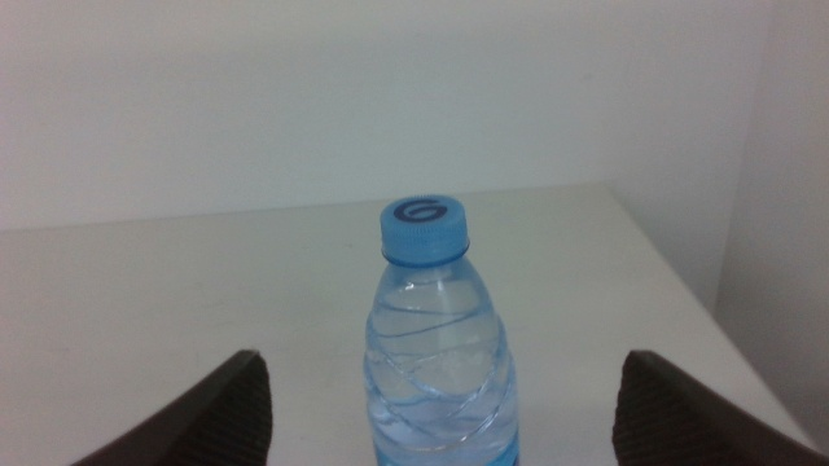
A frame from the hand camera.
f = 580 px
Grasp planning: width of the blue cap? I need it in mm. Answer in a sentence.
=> I'd say 30 mm.
